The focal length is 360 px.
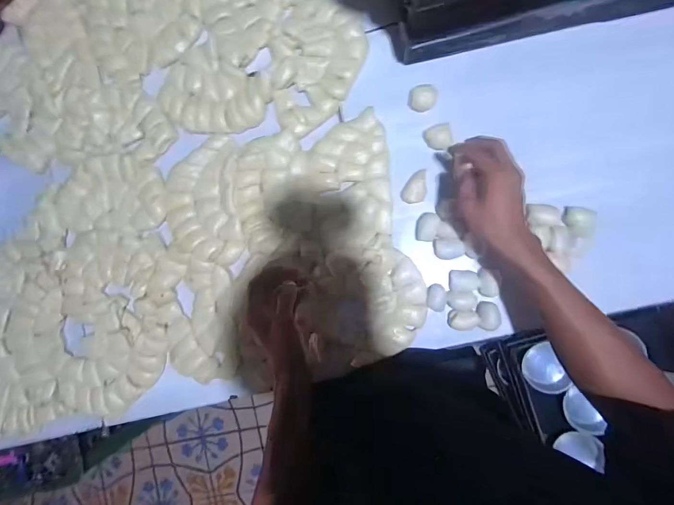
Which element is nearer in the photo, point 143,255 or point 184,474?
point 143,255

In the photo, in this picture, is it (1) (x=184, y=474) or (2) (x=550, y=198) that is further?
(1) (x=184, y=474)

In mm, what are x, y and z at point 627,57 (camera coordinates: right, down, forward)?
(434, -292, 531)

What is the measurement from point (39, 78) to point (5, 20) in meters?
0.144

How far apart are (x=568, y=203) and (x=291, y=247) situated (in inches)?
19.31

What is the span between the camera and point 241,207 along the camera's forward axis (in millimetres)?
550

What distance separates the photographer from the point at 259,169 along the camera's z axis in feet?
1.815

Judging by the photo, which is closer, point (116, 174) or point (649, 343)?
point (116, 174)

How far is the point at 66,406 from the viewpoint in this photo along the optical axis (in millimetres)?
587

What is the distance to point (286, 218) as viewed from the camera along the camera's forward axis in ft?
1.785

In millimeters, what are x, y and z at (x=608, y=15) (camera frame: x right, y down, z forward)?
(377, -329, 493)

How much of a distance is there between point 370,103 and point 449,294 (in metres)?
0.315

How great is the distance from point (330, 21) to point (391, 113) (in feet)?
0.544

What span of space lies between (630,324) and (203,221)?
4.091 ft

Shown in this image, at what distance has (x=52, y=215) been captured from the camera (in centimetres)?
59.3

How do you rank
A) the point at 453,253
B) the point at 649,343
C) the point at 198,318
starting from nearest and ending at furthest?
the point at 453,253
the point at 198,318
the point at 649,343

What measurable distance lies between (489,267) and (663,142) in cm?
32.1

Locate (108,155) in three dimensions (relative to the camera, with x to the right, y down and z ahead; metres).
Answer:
(-0.372, -0.158, 0.579)

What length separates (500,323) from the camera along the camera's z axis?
1.699 ft

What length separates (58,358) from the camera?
59.3 cm

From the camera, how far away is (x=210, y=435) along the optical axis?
1.506 metres

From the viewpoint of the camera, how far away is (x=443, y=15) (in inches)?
19.70

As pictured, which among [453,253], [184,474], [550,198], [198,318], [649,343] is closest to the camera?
[453,253]
